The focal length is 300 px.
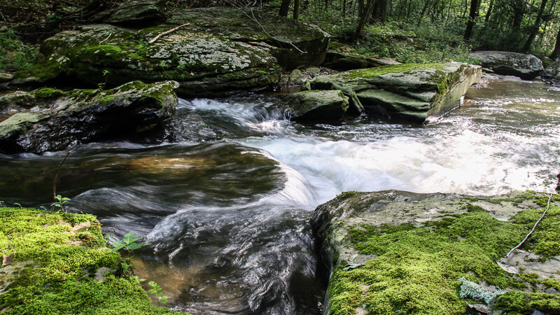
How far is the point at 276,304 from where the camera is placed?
2.50 metres

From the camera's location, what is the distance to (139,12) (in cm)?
1040

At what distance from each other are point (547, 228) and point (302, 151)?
507 centimetres

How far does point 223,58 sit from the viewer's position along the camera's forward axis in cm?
956

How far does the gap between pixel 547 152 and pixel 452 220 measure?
6358 mm

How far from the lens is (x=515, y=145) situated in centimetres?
723

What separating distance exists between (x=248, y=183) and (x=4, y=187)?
3.41 meters

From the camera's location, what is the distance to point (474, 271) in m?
1.83

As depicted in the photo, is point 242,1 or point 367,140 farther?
point 242,1

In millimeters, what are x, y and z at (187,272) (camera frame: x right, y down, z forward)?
(-853, 1067, 2803)

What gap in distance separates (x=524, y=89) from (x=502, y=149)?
12724mm

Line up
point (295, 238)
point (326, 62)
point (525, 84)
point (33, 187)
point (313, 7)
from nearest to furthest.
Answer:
point (295, 238) < point (33, 187) < point (326, 62) < point (525, 84) < point (313, 7)

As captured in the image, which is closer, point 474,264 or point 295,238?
point 474,264

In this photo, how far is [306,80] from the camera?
10.8 meters

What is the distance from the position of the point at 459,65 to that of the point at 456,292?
12.5m

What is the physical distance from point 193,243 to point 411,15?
1259 inches

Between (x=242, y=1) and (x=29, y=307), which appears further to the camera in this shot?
(x=242, y=1)

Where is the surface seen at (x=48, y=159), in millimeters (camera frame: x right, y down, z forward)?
(-4064, 31, 5312)

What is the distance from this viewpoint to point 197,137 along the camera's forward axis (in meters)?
6.92

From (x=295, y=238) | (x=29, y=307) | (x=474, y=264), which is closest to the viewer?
(x=29, y=307)

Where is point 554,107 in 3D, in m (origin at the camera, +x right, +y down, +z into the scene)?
(10.72, -1.95, 11.80)

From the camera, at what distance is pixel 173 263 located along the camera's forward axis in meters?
2.91

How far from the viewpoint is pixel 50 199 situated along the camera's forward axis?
393cm
